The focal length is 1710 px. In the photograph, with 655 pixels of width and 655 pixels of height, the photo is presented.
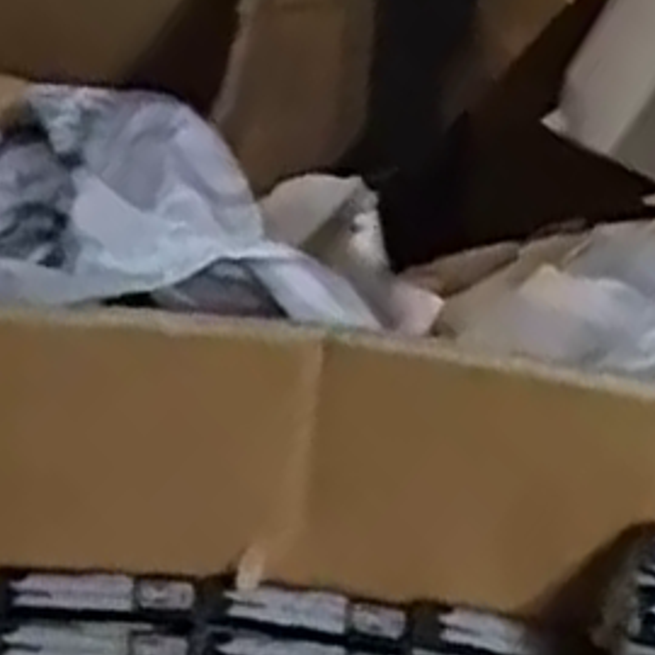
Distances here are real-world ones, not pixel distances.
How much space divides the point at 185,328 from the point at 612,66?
24.33 inches

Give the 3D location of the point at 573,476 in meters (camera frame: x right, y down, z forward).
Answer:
(0.081, 0.049, 0.566)

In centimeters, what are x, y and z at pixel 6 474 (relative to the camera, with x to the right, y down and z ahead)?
(-10.9, 4.9, 58.2)

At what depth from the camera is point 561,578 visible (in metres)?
0.590

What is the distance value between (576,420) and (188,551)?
0.480ft

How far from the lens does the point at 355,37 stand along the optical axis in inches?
55.63

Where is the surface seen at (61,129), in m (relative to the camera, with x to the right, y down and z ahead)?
(-0.114, -0.085, 0.730)

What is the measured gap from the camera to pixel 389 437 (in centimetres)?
56.3

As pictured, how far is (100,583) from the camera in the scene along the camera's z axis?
60.8cm

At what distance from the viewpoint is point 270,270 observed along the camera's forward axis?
0.640 m

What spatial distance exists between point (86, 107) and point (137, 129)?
1.57 inches

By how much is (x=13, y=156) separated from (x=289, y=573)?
28.6cm

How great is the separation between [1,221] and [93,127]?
0.059 meters

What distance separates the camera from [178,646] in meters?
0.594

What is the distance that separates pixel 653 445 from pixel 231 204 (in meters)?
0.279

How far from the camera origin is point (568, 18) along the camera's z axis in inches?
45.45

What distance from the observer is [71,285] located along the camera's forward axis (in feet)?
2.018

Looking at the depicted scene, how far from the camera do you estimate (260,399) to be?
55.1 cm
